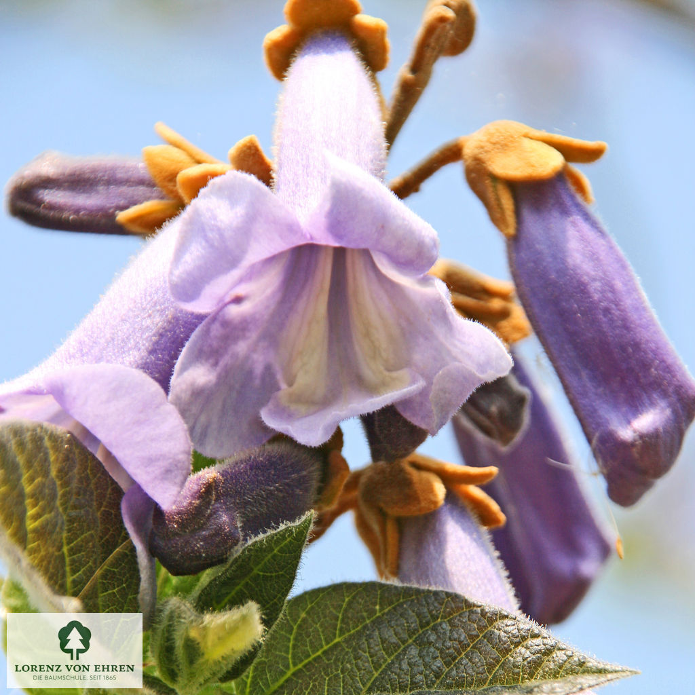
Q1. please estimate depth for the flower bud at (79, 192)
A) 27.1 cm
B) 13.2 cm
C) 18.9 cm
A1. C

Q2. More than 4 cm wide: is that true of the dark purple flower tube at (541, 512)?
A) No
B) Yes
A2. A

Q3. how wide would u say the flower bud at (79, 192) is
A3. 1.1 cm

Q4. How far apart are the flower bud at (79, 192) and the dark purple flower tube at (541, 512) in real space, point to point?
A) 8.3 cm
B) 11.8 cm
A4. A

